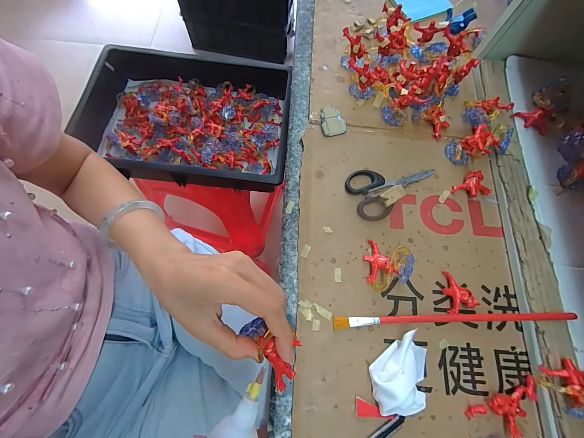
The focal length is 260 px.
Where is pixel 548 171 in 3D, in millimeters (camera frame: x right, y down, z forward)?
(349, -65, 352)

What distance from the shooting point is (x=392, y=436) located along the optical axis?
0.824 ft

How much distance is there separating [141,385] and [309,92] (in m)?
0.473

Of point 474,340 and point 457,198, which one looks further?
point 457,198

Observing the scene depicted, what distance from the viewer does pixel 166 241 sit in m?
0.254

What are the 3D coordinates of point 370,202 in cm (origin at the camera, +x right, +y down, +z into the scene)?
(10.0, -2.1, 32.9)

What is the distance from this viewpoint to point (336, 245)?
313 mm

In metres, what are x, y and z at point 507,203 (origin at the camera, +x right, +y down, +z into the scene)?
(0.279, -0.020, 0.335)

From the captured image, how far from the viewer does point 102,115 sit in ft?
2.543

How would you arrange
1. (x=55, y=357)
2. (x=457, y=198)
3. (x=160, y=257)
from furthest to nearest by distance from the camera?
(x=457, y=198), (x=55, y=357), (x=160, y=257)

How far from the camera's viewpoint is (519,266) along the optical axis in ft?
1.014

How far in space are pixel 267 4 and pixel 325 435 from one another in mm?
1514

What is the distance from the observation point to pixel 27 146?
22.8cm

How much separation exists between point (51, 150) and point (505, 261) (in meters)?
0.518

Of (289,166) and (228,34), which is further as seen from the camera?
(228,34)

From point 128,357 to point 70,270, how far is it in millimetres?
130

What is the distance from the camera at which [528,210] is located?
0.330m

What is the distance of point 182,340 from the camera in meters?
0.376

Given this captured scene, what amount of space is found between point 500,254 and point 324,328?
0.243 m

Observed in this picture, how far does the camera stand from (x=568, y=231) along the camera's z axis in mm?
322

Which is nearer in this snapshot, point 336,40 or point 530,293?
point 530,293

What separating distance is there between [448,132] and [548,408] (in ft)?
1.120

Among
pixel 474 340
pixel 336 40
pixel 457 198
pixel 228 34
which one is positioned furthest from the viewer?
pixel 228 34
